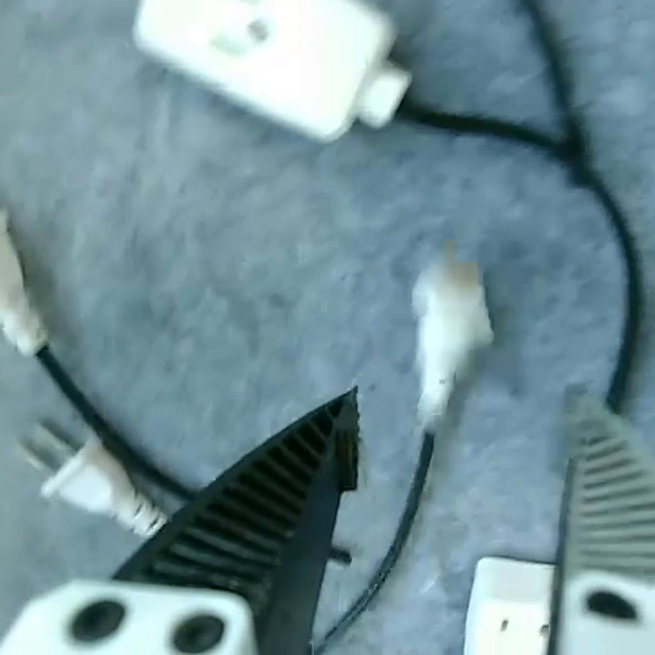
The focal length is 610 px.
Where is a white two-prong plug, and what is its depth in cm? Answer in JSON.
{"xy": [448, 329], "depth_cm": 17.9}
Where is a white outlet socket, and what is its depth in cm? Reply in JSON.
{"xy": [269, 47], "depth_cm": 15.0}
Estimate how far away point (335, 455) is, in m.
0.118
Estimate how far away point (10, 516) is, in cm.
22.1
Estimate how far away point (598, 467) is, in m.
0.103
